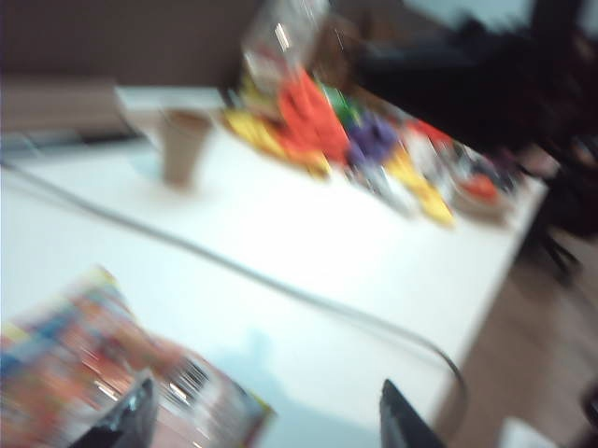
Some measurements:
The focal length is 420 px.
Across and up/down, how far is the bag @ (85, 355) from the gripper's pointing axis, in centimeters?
left: 12.4; down: 11.1
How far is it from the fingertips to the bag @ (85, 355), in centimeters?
20.4
